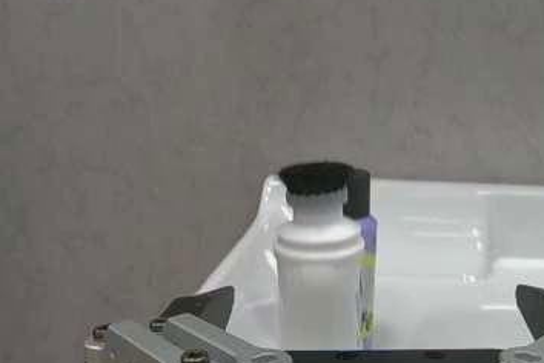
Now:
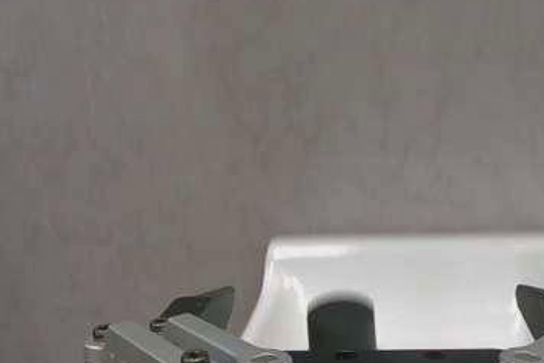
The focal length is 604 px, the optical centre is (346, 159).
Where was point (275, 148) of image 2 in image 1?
[279, 95]
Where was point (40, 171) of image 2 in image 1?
[64, 103]
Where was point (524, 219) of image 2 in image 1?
[489, 172]
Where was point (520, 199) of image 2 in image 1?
[486, 154]
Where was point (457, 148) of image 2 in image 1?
[436, 105]
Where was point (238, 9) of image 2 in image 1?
out of view
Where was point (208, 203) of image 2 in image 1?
[214, 142]
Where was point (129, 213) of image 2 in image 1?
[141, 146]
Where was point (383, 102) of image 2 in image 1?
[376, 60]
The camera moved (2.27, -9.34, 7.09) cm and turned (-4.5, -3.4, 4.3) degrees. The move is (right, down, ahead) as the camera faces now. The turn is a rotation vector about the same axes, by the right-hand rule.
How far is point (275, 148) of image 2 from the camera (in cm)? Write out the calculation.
Match in image 1: (279, 95)
Lens distortion: small
Without the rotation = (279, 95) rotated by (4.5, 3.4, -4.3) degrees = (308, 51)
Disparity in y = 51 - 148 = -97 px
Pixels from centre = 51 - 159 = -108 px
Depth = (focal length · move down - pixels from centre · move ahead) / disparity = (604 · (-9.34) - (-108) · 7.09) / (-97) = (-5641.36 - (-765.72)) / (-97) = -4875.64 / (-97) = 50.3 cm
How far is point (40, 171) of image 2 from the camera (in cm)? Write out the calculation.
Match in image 1: (64, 103)
Lens distortion: small
Without the rotation = (64, 103) rotated by (4.5, 3.4, -4.3) degrees = (99, 77)
Disparity in y = 77 - 171 = -94 px
Pixels from centre = 77 - 159 = -82 px
Depth = (focal length · move down - pixels from centre · move ahead) / disparity = (604 · (-9.34) - (-82) · 7.09) / (-94) = (-5641.36 - (-581.38)) / (-94) = -5059.98 / (-94) = 53.8 cm
